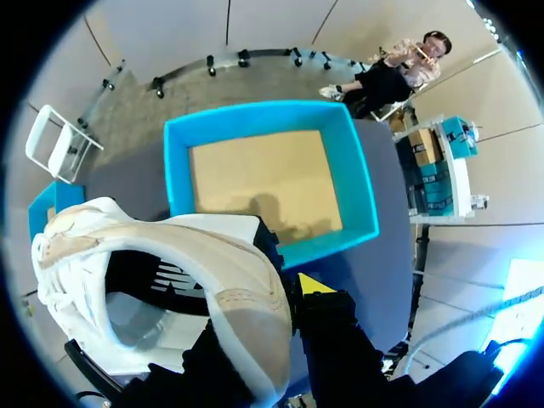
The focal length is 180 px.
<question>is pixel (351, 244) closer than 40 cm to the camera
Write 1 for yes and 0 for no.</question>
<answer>1</answer>
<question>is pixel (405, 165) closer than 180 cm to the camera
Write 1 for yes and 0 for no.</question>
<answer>1</answer>
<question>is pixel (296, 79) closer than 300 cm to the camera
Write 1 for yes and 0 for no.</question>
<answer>1</answer>
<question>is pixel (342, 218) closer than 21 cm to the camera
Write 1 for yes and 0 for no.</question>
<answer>0</answer>
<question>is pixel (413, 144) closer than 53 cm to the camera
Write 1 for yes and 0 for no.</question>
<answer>0</answer>
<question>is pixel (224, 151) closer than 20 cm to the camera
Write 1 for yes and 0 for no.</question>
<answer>0</answer>
